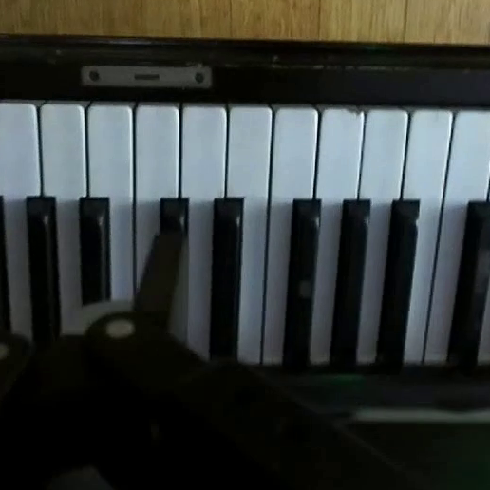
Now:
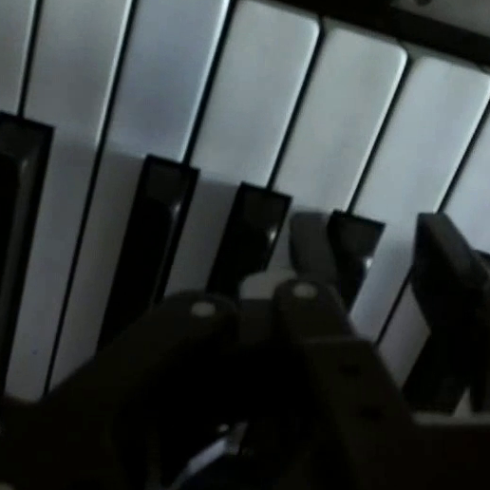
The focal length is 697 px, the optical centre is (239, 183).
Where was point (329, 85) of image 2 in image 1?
[51, 133]
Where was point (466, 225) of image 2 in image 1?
[149, 184]
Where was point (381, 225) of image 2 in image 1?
[107, 198]
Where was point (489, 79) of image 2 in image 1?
[128, 107]
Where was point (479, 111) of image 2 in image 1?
[130, 125]
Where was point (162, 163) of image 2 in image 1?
out of view
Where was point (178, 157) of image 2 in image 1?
out of view
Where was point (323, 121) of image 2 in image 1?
[55, 152]
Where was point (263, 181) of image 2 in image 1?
[37, 192]
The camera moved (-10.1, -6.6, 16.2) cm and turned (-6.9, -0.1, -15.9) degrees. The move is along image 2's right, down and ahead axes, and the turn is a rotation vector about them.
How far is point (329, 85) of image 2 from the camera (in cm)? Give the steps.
Match in image 1: (51, 133)
Lens distortion: small
With the camera's turn undone = (51, 133) rotated by (6.9, 0.1, 15.9) degrees = (81, -2)
Disparity in x = 81 − 329 = -248 px
Pixels from centre = 81 − 239 = -158 px
Depth = (focal length × move right − pixels from centre × move ahead) / disparity = (697 × (-10.1) − (-158) × 16.2) / (-248) = (-7039.7 − (-2559.6)) / (-248) = -4480.1 / (-248) = 18.1 cm
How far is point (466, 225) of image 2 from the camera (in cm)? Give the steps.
Match in image 1: (149, 184)
Lens distortion: small
With the camera's turn undone = (149, 184) rotated by (6.9, 0.1, 15.9) degrees = (164, 76)
Disparity in x = 164 − 466 = -302 px
Pixels from centre = 164 − 239 = -75 px
Depth = (focal length × move right − pixels from centre × move ahead) / disparity = (697 × (-10.1) − (-75) × 16.2) / (-302) = (-7039.7 − (-1215)) / (-302) = -5824.7 / (-302) = 19.3 cm
